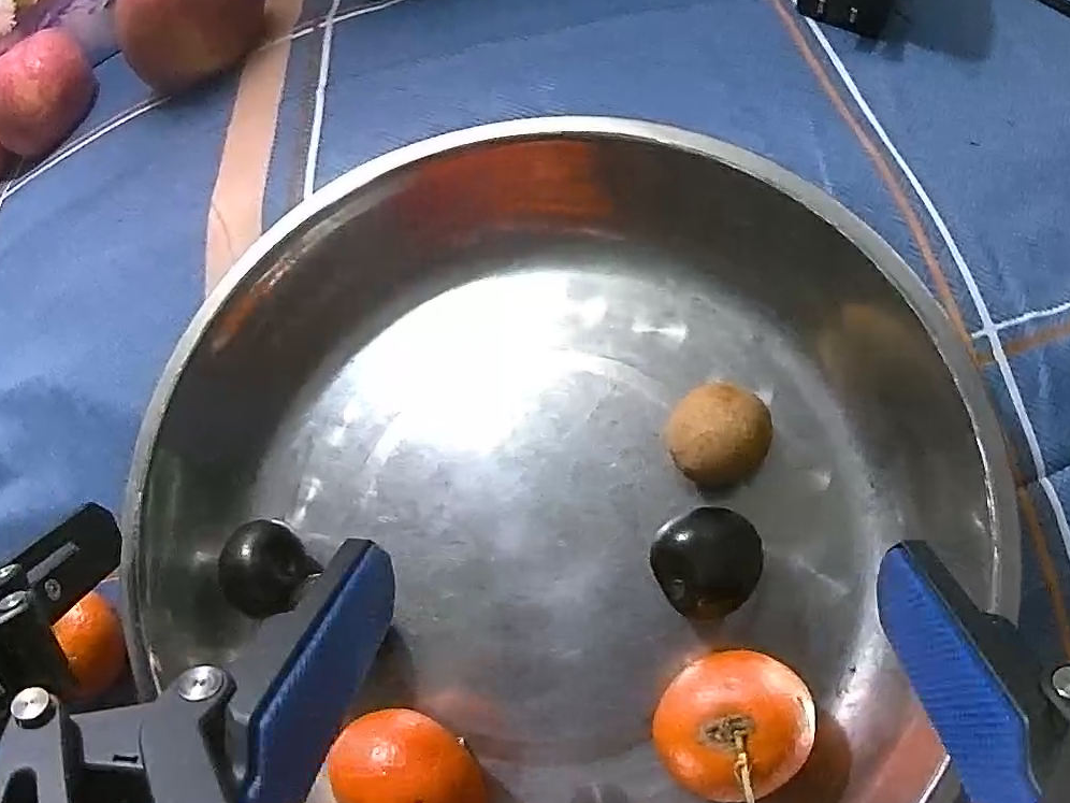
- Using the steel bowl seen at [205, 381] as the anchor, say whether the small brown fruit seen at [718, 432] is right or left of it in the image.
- right
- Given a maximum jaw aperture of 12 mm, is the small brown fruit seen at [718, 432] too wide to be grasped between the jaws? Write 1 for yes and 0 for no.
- 1
